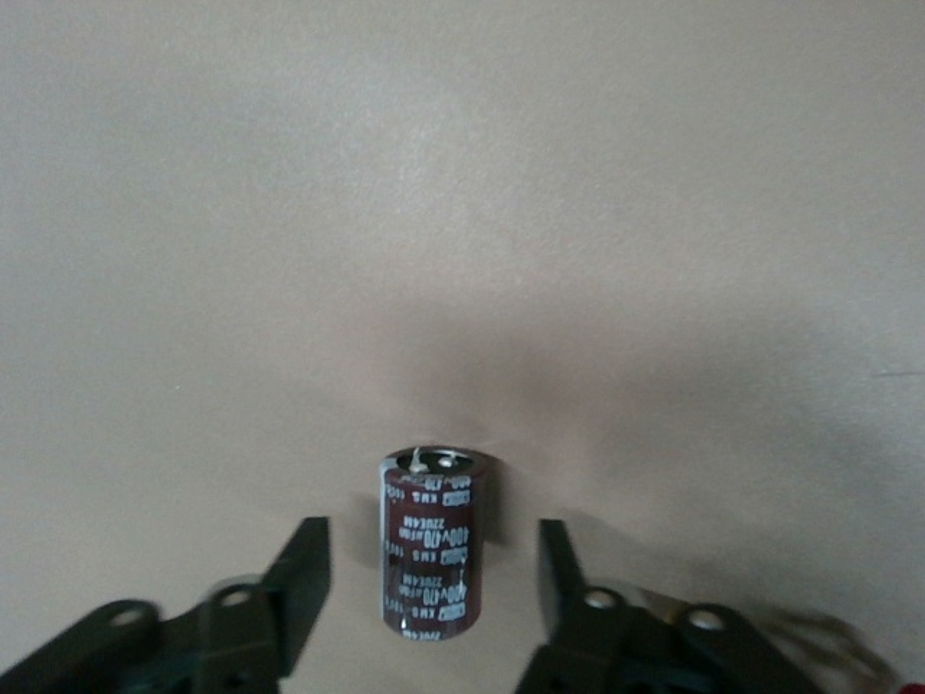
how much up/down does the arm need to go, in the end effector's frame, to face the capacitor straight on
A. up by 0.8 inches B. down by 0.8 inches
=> A. up by 0.8 inches
